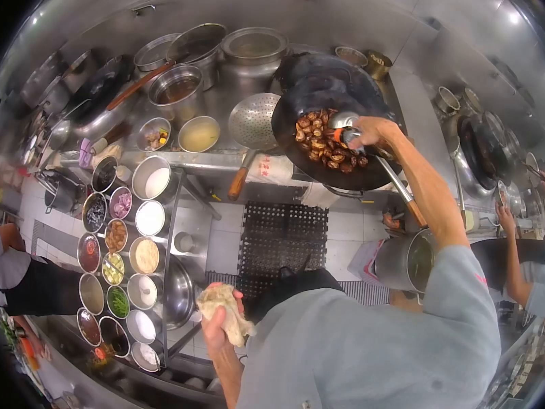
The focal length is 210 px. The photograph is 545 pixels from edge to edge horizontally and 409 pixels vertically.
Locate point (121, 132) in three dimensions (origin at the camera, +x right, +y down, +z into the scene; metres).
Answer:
(-0.713, -0.329, 0.748)

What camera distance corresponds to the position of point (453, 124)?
0.768m

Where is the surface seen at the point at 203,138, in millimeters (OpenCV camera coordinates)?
(-276, -259, 769)

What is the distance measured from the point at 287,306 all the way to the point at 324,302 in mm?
85

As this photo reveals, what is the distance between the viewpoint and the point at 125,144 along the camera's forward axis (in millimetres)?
801

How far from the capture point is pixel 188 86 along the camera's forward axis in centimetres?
71.9

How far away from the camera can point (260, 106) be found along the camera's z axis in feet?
2.534

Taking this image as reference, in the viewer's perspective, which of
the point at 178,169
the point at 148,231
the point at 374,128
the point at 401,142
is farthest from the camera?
the point at 178,169

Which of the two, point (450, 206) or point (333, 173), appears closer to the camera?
point (450, 206)

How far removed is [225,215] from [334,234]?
78.3 cm

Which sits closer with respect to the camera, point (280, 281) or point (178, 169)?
point (178, 169)

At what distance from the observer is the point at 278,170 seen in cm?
73.1

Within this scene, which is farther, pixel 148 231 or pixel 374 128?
pixel 148 231

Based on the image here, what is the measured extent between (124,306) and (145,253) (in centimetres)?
24.9

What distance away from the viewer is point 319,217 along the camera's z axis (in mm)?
1489

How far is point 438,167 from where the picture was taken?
786 mm

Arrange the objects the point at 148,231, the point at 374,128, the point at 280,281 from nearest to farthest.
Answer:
1. the point at 374,128
2. the point at 148,231
3. the point at 280,281

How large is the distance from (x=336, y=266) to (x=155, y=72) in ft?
5.038

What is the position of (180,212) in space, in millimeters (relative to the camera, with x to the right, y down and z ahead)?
(-636, 59, 1356)

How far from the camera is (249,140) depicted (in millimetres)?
775

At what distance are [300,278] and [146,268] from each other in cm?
105.1

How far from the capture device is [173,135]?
32.24 inches

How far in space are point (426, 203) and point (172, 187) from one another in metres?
0.760
